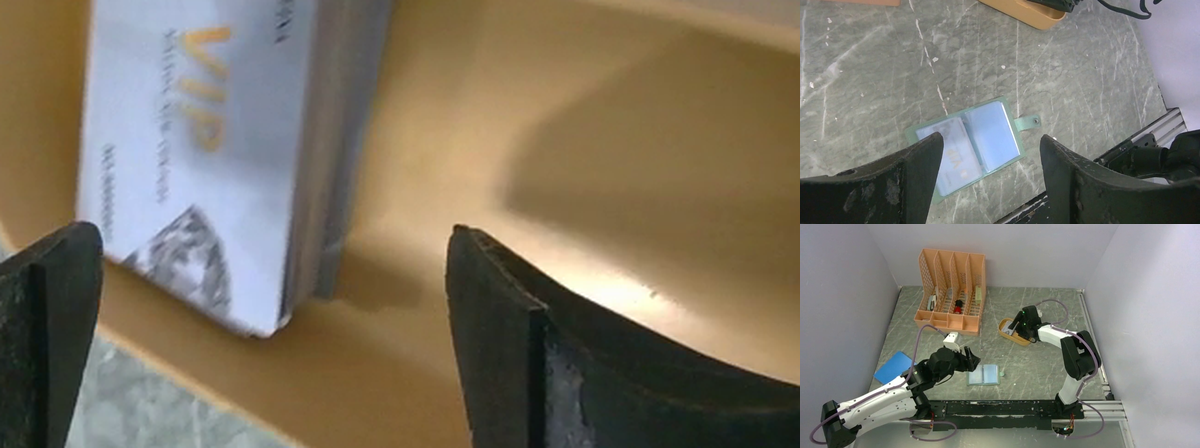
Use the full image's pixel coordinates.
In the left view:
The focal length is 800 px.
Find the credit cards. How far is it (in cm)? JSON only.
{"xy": [217, 123], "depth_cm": 15.9}
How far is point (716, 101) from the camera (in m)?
0.137
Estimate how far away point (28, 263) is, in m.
0.121
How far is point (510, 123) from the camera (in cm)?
15.8
